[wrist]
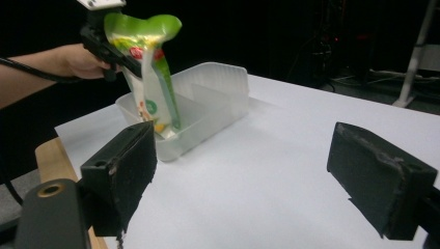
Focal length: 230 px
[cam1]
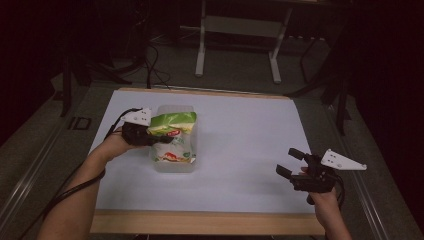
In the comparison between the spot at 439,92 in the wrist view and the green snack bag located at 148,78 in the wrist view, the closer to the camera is the green snack bag located at 148,78 in the wrist view.
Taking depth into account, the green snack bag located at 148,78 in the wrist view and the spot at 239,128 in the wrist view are 0.197 metres apart.
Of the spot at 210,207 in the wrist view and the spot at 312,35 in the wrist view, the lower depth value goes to the spot at 210,207 in the wrist view.
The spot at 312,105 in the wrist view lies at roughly 0.472 metres from the camera.
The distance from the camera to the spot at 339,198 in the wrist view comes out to 0.276 metres.
